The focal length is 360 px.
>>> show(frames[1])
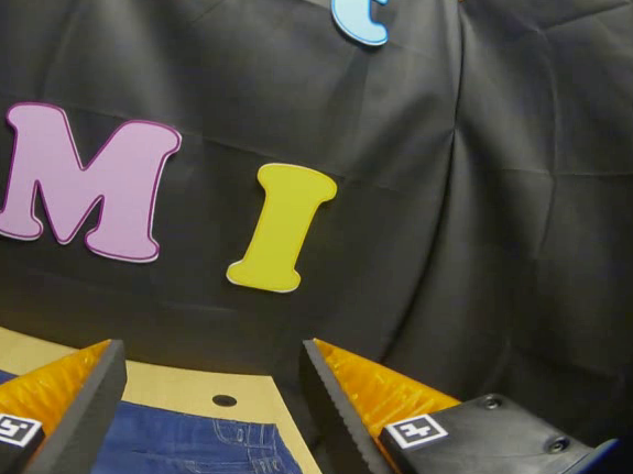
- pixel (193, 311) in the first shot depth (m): 0.690
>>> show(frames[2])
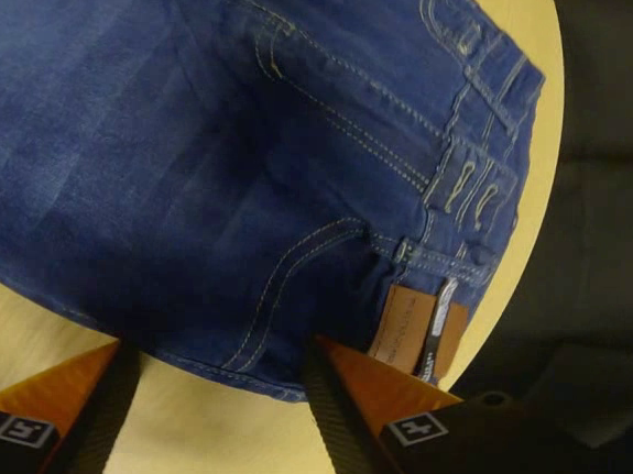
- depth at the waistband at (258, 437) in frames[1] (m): 0.561
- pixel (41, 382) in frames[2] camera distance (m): 0.077
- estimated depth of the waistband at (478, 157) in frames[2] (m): 0.177
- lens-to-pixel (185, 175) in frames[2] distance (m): 0.123
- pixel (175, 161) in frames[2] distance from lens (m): 0.121
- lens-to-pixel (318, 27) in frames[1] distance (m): 0.612
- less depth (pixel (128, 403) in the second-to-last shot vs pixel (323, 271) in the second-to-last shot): pixel (128, 403) in the second-to-last shot
